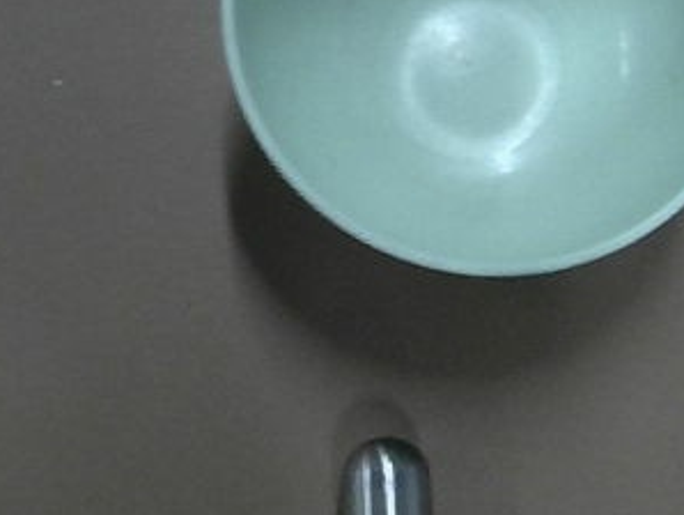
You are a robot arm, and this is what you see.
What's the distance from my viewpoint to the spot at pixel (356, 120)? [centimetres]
30 cm
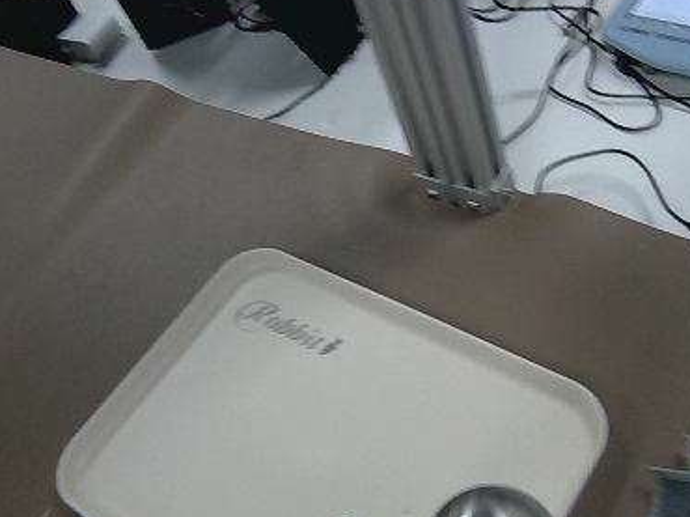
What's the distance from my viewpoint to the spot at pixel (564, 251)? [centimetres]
57 cm
